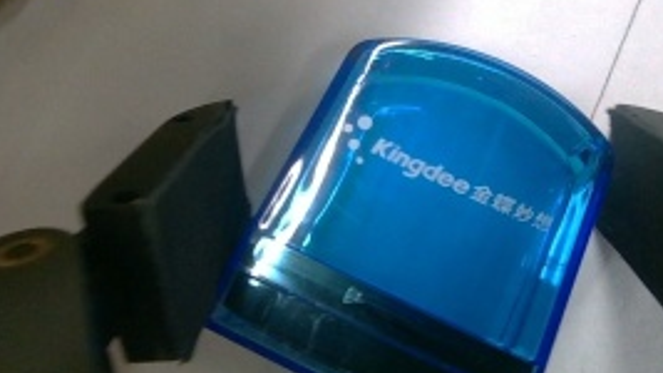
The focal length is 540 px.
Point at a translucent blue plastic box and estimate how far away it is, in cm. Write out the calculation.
Pixel: (401, 279)
Endpoints: (287, 162), (568, 300)
Size in pixels = sqrt((568 - 287)^2 + (300 - 162)^2) = 313 px
Physical size ≈ 4.8 cm
Distance from the camera = focal length * physical size / size in pixels = 540 * 4.8 / 313 = 8.3 cm
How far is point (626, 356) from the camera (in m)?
0.10
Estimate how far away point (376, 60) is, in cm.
8.9
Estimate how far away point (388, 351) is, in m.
0.08
